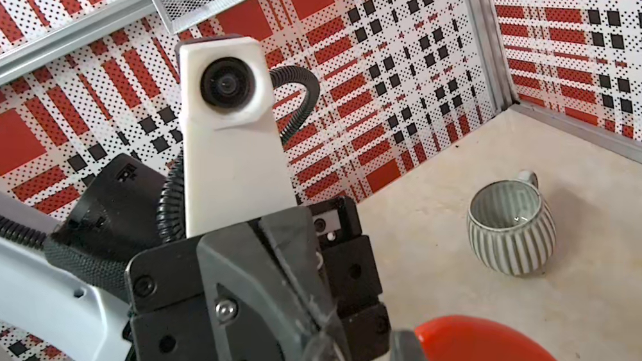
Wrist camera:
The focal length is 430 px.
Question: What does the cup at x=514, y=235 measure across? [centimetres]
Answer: 9.7

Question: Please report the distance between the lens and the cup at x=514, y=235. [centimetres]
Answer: 48.0

